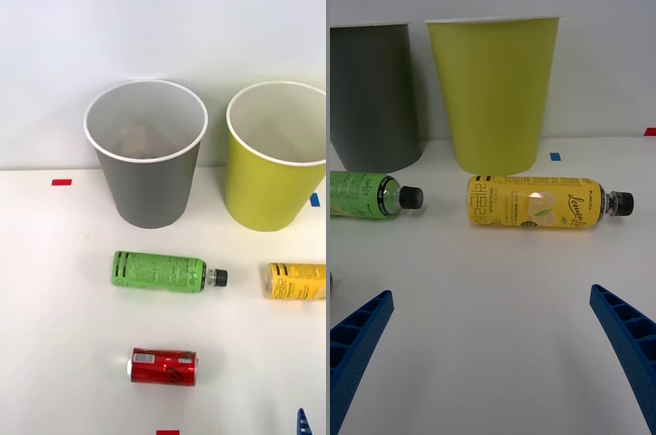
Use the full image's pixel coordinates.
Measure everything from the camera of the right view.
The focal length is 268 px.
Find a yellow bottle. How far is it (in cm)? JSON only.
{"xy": [533, 203], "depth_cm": 32.2}
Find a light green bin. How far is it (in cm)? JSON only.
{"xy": [495, 88], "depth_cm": 37.8}
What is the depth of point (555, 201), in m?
0.320
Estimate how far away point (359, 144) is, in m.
0.458
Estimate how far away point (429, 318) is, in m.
0.257
